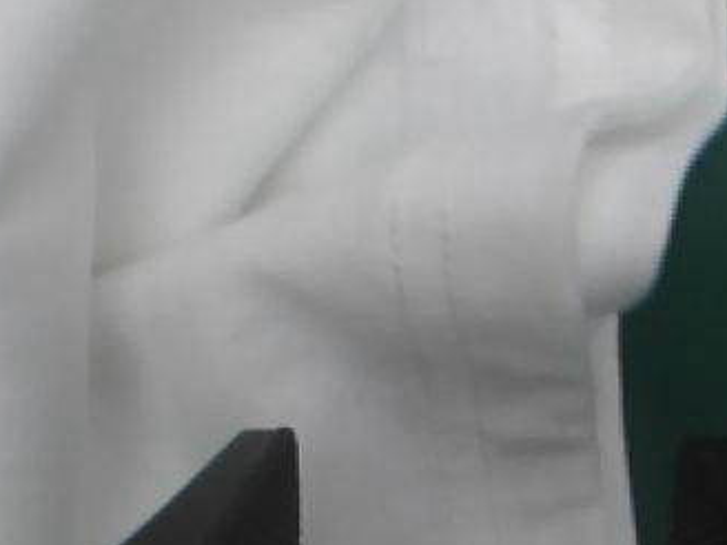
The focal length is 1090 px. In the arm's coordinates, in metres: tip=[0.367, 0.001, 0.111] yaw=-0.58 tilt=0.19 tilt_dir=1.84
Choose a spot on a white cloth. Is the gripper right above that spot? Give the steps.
White cloth: at (284, 91)
Going straight down, the gripper lands at: (515, 399)
Offset right in the picture ≈ -0.033 m
Offset up in the picture ≈ 0.042 m
Picture right, in the arm's axes = (cos(yaw), sin(yaw)) = (cos(-0.58), sin(-0.58)) = (0.836, -0.548)
Picture up, in the arm's axes = (-sin(yaw), cos(yaw)) = (0.548, 0.836)
Move = offset right × picture right + offset up × picture up = -0.033 × (0.836, -0.548) + 0.042 × (0.548, 0.836) = (-0.005, 0.053) m
Target = tip + move = (0.367, 0.001) + (-0.005, 0.053) = (0.362, 0.054) m
Length of the move = √((-0.005)² + 0.053²) = 0.053 m
Lined up (within 0.02 m)? 0.053 ≥ 0.02, so no
